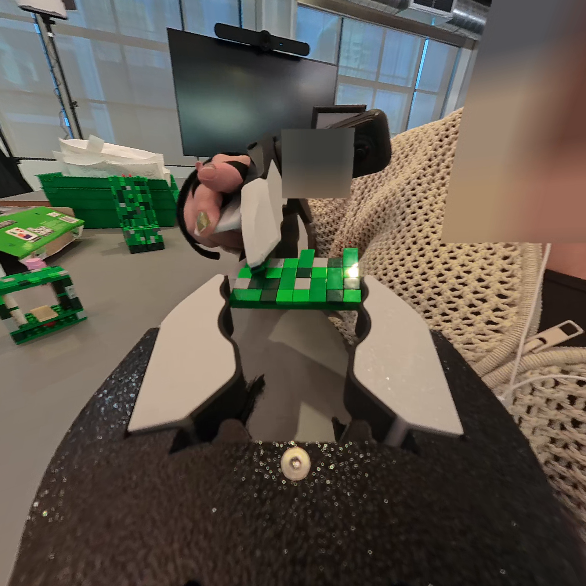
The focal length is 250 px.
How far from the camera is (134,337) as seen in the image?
0.936 ft

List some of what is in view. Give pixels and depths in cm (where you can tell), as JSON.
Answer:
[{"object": "green box", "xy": [34, 228], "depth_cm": 44.6}, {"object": "flat green plate", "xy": [304, 279], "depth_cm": 12.6}, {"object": "green frame build", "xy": [41, 304]}, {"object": "grey table", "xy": [127, 285], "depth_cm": 39.6}]

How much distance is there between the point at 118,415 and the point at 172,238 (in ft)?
2.11

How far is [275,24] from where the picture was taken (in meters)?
3.06

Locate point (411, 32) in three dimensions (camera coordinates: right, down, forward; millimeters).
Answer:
(1739, -3836, 3616)

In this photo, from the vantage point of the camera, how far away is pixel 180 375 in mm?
72

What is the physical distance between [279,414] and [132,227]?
0.51 metres

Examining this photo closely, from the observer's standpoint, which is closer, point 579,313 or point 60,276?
point 579,313

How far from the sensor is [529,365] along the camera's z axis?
139 millimetres

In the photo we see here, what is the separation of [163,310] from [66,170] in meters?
0.56

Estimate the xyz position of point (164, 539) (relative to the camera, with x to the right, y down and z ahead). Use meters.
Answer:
(-0.021, 0.040, 0.040)

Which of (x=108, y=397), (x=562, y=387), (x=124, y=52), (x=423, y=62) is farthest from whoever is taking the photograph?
(x=423, y=62)

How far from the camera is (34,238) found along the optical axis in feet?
1.40

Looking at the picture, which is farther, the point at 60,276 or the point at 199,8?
the point at 199,8

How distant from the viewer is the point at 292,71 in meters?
2.52

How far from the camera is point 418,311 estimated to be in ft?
0.68

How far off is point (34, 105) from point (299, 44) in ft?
10.40

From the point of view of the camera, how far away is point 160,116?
3.31 m
